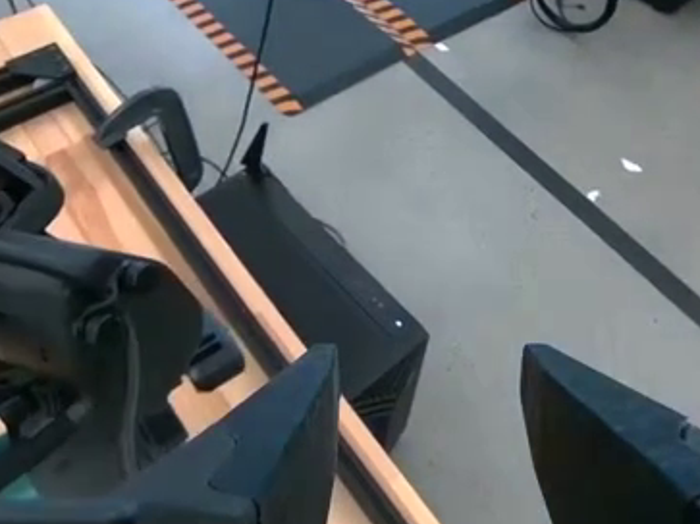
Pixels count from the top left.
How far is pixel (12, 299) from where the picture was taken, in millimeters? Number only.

235

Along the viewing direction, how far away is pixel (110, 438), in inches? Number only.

10.6

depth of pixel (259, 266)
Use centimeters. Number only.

101.3

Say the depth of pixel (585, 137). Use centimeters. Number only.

181.9

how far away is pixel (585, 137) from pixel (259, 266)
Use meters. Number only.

1.225

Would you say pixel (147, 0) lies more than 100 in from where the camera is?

no

